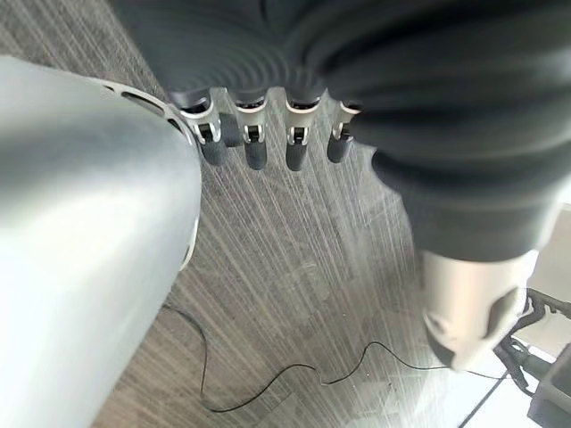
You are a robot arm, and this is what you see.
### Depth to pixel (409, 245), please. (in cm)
About 125.5 centimetres.

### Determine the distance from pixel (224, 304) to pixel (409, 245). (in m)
About 0.858 metres.

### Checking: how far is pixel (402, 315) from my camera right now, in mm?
About 1442 millimetres.

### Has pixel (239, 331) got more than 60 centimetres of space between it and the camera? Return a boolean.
True

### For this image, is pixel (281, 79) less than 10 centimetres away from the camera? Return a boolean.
True

